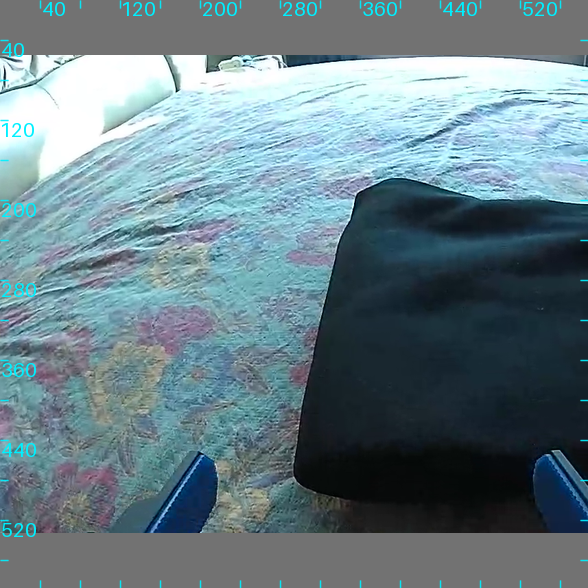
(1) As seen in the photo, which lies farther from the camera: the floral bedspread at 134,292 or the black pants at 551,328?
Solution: the floral bedspread
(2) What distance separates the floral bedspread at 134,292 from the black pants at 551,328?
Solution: 35.4 cm
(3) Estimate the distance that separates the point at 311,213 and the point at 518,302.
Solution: 27.8 cm
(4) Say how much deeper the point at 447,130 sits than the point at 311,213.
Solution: 16.7 cm
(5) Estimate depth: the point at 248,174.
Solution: 57.6 cm
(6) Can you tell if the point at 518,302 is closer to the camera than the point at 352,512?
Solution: no
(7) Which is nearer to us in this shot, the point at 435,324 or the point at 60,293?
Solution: the point at 435,324
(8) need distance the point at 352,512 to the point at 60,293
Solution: 41.0 cm
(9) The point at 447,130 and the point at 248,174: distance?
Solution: 31.5 cm
